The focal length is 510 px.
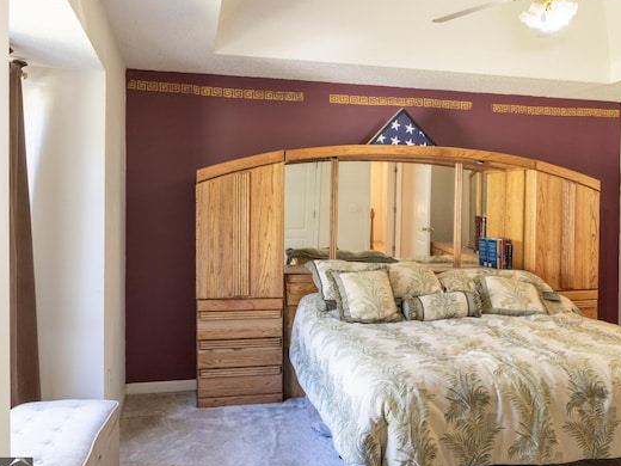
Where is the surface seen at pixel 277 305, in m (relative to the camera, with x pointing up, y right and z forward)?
(-0.50, -0.22, 3.54)

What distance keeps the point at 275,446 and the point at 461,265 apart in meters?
2.02

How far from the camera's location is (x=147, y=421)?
3.25 meters

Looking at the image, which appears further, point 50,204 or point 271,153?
point 271,153

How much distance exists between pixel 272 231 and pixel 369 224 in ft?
2.52

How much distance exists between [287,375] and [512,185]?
7.57 feet

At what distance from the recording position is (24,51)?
2.59 metres

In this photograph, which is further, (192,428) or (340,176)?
(340,176)

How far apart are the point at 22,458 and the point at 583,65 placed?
4245mm

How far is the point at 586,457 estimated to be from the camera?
2.07m

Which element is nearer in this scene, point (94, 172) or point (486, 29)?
point (94, 172)

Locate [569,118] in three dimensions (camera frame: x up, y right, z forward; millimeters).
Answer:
(1012, 2295, 4369)

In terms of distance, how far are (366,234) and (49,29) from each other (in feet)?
7.78

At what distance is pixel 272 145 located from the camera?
3940mm

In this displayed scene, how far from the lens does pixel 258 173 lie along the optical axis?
11.5ft

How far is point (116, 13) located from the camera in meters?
2.78

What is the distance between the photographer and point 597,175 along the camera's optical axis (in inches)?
175

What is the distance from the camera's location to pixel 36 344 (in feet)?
8.87

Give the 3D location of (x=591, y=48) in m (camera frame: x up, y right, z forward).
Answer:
(1.43, 2.18, 3.80)

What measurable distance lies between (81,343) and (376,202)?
2.18 metres

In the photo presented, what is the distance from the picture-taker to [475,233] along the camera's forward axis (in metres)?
4.02
